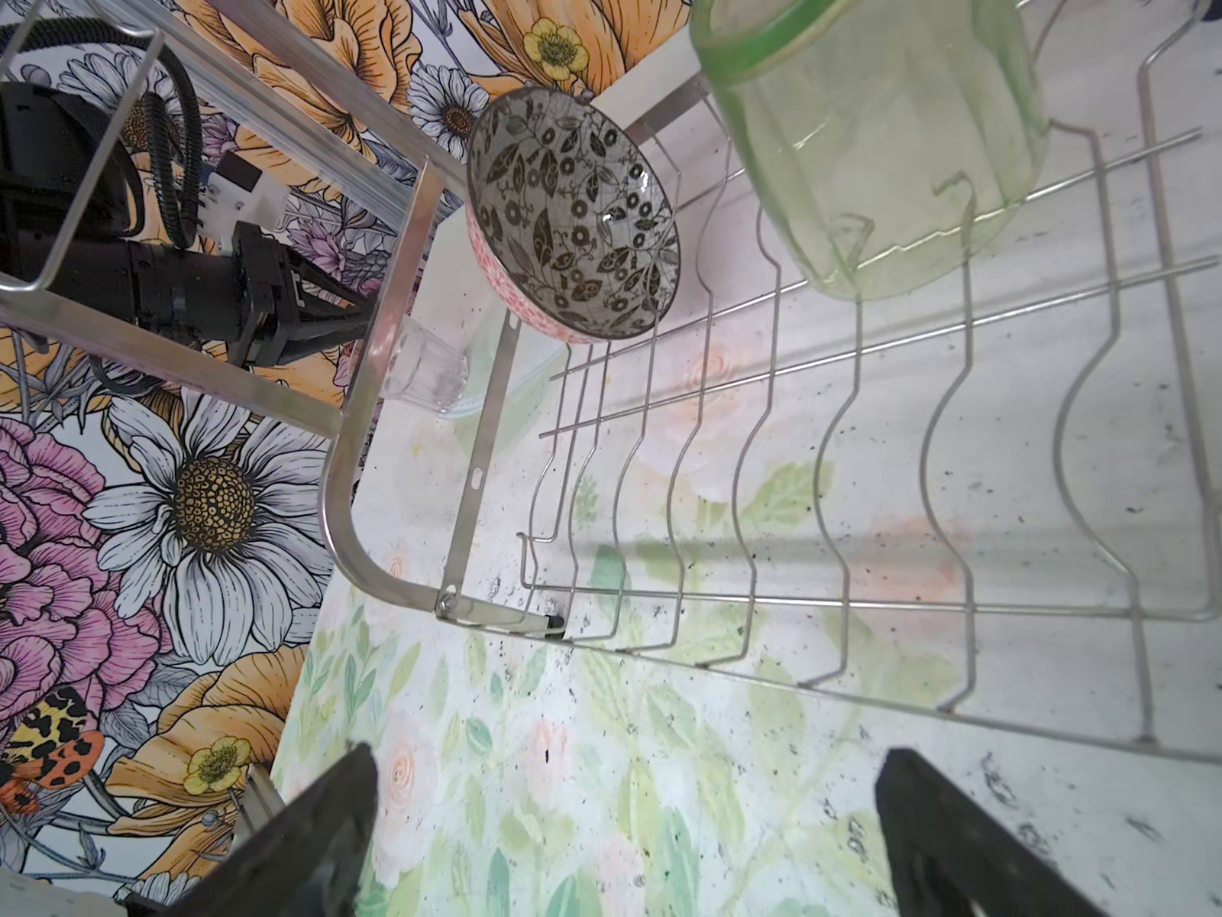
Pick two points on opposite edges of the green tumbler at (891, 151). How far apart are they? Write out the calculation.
True size ≈ 9.2 cm
Edge pixels: (737, 151), (1048, 151)
Size in the image = 1048 - 737 = 311 px
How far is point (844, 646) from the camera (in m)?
0.209
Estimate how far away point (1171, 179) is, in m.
0.180
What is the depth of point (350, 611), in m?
0.565
